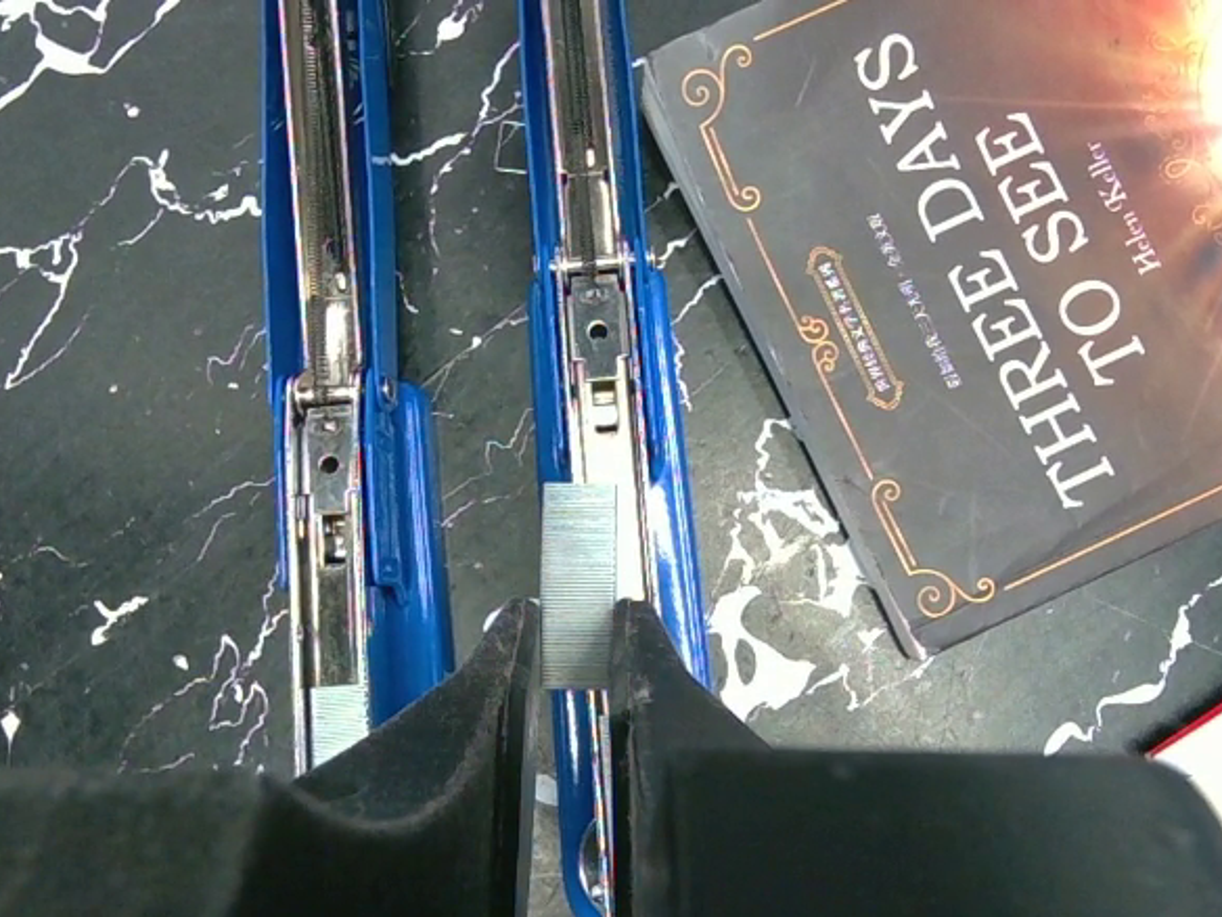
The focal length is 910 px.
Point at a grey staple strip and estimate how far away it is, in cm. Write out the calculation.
Pixel: (578, 511)
Edge pixels: (579, 484), (579, 687)
Span in the image = 687 − 484 = 203 px
True span ≈ 3.5 cm
Distance = focal length × true span ÷ span in the image = 910 × 3.5 ÷ 203 = 15.7 cm
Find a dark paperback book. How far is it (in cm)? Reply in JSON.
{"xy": [1103, 229], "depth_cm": 20.1}
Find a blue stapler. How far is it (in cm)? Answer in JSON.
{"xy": [363, 564], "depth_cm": 18.1}
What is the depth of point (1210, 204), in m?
0.201
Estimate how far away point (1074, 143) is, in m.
0.201
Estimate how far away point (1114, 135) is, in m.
0.201
